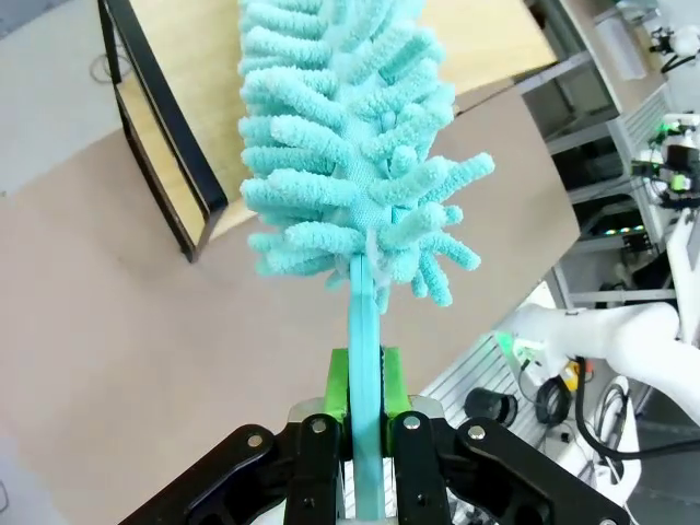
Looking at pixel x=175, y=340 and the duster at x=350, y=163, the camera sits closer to the duster at x=350, y=163.
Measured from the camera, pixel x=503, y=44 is 322 mm away.
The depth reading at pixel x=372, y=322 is 119 mm.
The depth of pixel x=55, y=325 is 423 mm.
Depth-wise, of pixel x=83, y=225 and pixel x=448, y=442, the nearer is pixel x=448, y=442.
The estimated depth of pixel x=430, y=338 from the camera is 669 mm.
